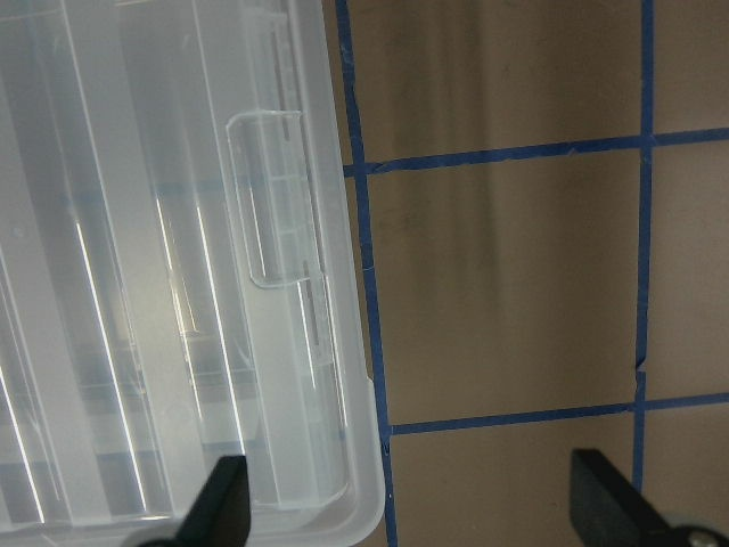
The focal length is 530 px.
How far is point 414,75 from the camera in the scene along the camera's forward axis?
421 millimetres

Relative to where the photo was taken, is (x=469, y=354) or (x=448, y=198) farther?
(x=469, y=354)

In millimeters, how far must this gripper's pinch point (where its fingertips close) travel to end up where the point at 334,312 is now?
125

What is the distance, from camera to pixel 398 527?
51.4 centimetres

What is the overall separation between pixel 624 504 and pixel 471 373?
1.206ft

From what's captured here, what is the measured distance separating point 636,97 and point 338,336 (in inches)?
12.81

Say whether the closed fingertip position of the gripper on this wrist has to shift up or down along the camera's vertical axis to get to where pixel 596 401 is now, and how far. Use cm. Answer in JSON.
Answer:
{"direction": "down", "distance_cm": 6.0}

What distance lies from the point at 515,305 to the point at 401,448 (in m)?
0.169

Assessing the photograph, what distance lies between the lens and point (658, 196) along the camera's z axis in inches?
17.50

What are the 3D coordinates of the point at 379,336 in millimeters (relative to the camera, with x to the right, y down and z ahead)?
(11, 56, 470)

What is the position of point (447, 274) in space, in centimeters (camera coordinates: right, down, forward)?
(6.9, 0.0, 45.8)

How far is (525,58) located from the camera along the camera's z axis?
419 mm

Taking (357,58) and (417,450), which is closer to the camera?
(357,58)

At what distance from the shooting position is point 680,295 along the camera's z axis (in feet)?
1.523

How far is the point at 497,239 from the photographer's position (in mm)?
452

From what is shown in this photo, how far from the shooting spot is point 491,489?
19.91 inches

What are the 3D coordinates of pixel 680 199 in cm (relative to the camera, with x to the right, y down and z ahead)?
(26.4, -6.2, 44.5)

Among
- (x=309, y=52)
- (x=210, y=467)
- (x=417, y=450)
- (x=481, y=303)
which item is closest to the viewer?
(x=309, y=52)

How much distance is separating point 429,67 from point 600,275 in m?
0.228

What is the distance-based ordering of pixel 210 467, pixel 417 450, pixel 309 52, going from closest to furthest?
pixel 309 52, pixel 210 467, pixel 417 450

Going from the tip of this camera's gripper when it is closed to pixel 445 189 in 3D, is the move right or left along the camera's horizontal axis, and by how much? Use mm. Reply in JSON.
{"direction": "right", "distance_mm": 54}

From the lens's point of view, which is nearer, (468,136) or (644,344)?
(468,136)

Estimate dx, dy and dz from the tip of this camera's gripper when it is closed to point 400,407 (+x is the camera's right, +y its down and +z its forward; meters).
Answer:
(0.019, 0.065, 0.325)

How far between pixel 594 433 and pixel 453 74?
0.346 m

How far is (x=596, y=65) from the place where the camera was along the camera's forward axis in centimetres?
42.1

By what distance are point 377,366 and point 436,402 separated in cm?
6.5

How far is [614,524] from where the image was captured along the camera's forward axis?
11.9cm
